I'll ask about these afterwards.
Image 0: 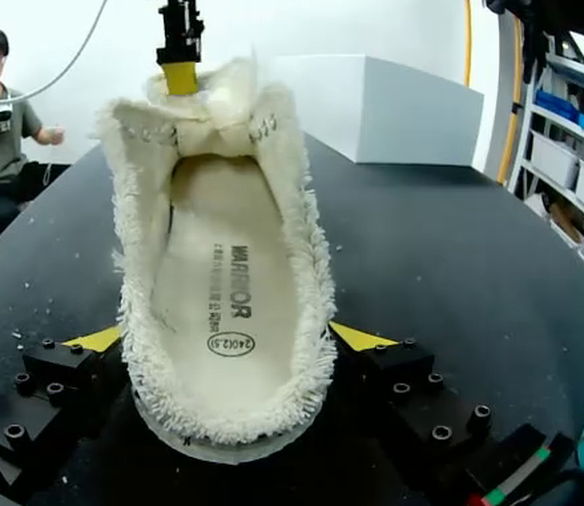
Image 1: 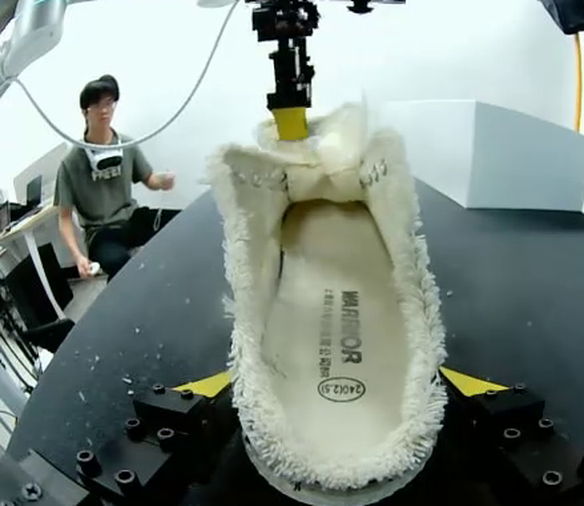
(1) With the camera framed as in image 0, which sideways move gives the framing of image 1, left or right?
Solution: left
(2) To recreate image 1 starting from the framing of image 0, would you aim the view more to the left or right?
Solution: left
